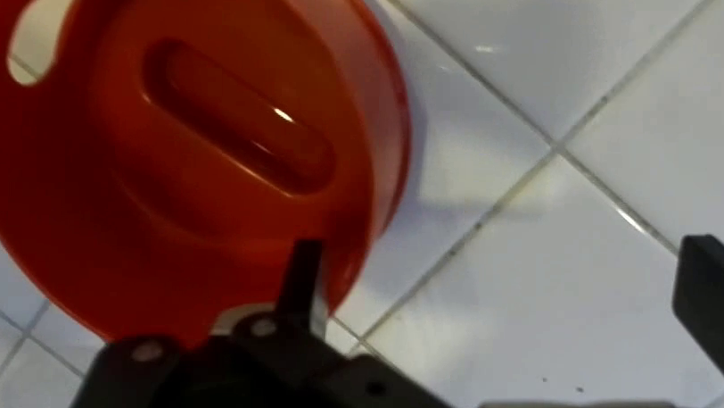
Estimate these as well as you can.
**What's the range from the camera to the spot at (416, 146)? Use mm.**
231

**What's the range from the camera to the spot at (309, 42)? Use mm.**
217

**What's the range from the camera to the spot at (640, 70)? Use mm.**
204

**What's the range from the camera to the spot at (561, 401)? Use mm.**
262

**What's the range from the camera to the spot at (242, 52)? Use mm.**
223

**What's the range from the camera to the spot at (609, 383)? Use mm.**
250

